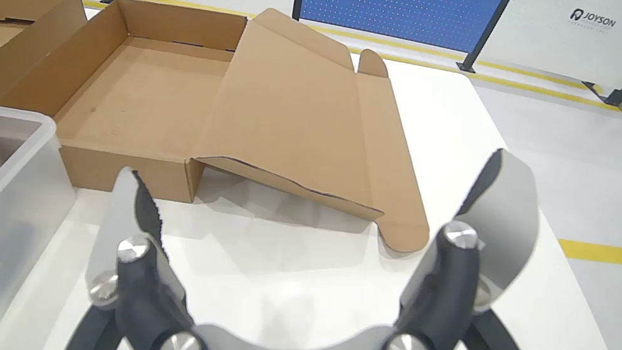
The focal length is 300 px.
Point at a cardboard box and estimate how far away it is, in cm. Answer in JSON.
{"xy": [150, 89], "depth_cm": 42.7}
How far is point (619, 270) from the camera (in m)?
1.256
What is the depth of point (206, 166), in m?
0.341
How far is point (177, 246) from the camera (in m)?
0.282
